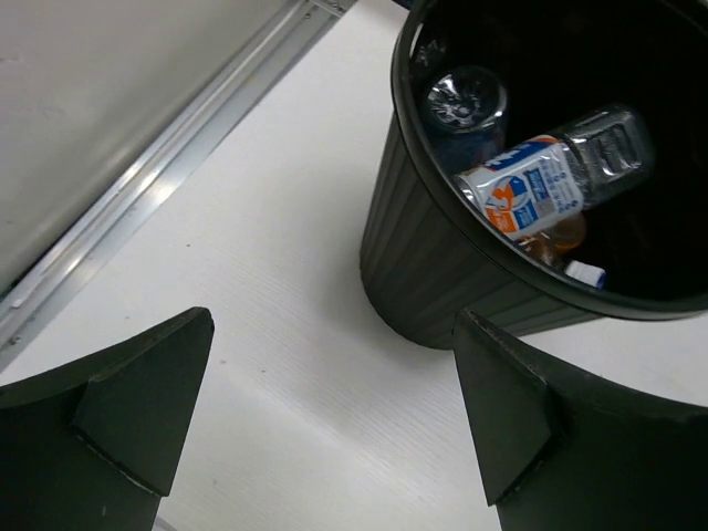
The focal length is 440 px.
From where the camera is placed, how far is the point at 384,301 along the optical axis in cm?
39.4

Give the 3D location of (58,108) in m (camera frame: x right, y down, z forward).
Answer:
(-0.255, -0.142, 0.380)

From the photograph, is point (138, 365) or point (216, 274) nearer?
point (138, 365)

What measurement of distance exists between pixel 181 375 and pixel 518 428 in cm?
9.1

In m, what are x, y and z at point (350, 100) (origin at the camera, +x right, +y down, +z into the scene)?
(0.006, -0.211, 0.540)

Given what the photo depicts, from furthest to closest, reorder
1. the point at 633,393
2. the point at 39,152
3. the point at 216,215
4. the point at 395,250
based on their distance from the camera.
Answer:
the point at 216,215 → the point at 39,152 → the point at 395,250 → the point at 633,393

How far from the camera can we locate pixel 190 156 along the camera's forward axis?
493mm

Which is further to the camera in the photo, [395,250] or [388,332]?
[388,332]

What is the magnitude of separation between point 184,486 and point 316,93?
45.0cm

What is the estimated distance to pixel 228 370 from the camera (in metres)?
0.414

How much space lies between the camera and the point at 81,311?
0.414 m

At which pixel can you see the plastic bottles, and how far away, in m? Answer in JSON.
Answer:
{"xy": [542, 188], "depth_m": 0.291}

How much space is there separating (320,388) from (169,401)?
0.314 metres

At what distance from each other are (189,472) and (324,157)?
353mm

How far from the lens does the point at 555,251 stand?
35.7 cm

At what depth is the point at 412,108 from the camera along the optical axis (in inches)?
8.25

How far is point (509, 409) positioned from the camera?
9.8 centimetres

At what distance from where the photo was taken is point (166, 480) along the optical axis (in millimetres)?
116
